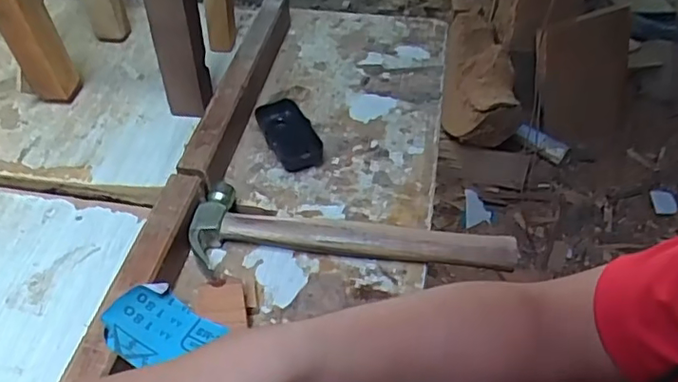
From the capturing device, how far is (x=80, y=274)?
54.9 cm

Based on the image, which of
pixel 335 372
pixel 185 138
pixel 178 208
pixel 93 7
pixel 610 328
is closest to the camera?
pixel 335 372

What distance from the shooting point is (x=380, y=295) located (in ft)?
1.726

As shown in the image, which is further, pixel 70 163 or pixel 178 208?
pixel 70 163

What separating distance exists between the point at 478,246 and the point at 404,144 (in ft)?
0.622

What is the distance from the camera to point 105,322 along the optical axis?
44.1cm

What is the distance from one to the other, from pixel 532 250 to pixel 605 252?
0.679ft

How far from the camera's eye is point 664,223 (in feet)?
5.305

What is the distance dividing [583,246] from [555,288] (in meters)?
1.233

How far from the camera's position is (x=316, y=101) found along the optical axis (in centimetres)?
75.5

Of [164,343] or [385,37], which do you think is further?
[385,37]

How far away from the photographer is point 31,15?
0.671 metres

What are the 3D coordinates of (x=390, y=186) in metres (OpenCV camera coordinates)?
(0.057, -0.004, 0.627)

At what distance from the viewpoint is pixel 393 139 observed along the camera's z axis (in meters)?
0.693

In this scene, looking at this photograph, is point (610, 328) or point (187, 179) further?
point (187, 179)

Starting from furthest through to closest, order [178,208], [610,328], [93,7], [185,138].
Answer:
1. [93,7]
2. [185,138]
3. [178,208]
4. [610,328]

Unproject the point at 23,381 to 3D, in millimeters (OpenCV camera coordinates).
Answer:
(-269, 162, 467)

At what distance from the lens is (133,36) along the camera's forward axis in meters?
0.913

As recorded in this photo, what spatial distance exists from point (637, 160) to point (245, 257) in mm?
1587

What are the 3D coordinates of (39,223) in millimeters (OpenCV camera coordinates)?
(-318, 35, 595)

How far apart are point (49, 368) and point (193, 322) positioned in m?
0.136

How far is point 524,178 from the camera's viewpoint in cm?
168.2

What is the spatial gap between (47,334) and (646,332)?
0.478 metres
